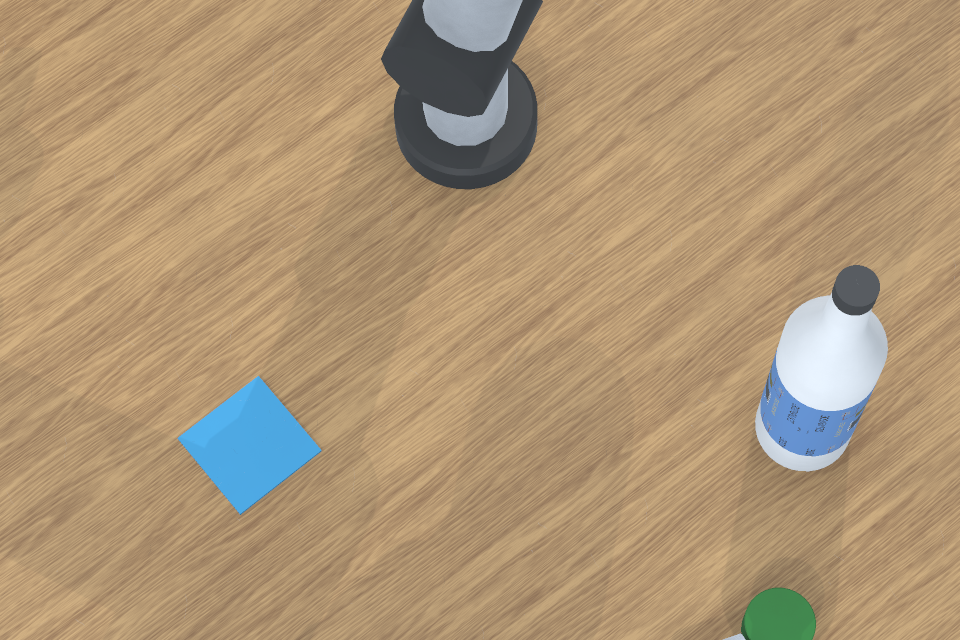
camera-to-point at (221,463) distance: 1.78 m
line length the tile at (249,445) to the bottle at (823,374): 0.47 m
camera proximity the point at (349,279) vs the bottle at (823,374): the bottle at (823,374)
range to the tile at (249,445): 1.79 m
